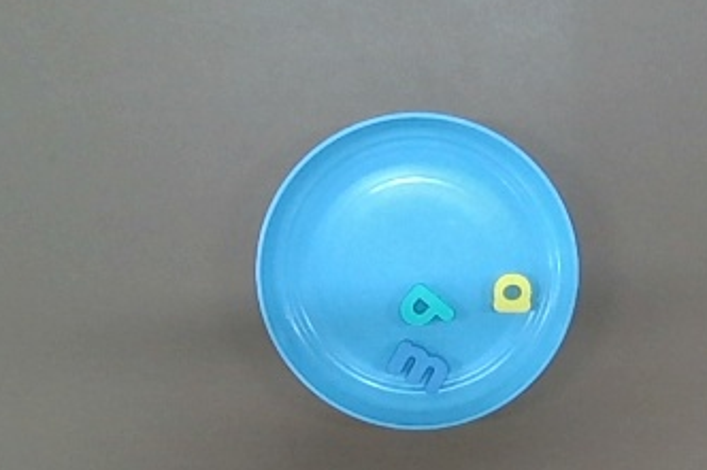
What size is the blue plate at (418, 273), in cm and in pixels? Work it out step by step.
Physical size ~ 19.7 cm
Edges: (305, 158), (529, 383)
Size in the image = sqrt((529 - 305)**2 + (383 - 158)**2) = 317 px
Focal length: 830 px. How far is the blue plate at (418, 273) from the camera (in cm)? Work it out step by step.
Depth = focal length * physical size / size in the image = 830 * 19.7 / 317 = 51.6 cm
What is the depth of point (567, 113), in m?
0.515
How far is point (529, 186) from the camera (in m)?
0.509
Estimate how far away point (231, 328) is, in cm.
53.7
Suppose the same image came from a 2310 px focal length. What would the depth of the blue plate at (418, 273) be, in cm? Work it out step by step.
Depth = focal length * physical size / size in the image = 2310 * 19.7 / 317 = 143.6 cm
